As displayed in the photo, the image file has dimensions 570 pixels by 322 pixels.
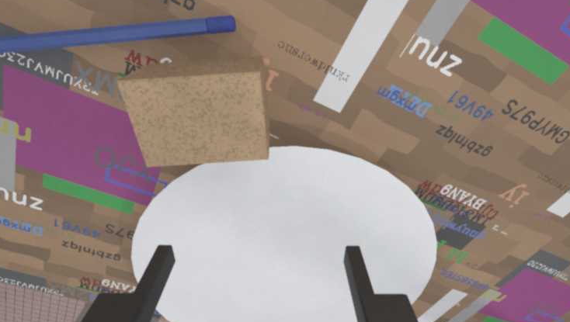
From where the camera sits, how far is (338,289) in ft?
0.873

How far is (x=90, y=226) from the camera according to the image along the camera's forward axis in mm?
224

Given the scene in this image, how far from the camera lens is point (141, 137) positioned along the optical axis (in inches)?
5.63

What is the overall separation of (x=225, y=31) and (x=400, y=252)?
20.9cm

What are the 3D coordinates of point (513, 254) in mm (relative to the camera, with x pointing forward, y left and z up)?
(254, -203, -83)

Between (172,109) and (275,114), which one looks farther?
(275,114)

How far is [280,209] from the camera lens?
0.705 ft

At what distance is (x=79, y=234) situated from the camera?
0.749 ft

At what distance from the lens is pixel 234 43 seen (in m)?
0.157

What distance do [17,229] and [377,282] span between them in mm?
300

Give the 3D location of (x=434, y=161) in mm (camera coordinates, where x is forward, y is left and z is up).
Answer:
(201, -107, 0)

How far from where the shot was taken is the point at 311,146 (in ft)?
0.630

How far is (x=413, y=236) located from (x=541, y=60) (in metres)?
0.141

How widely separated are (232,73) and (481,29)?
0.142 metres

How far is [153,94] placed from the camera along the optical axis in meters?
0.132
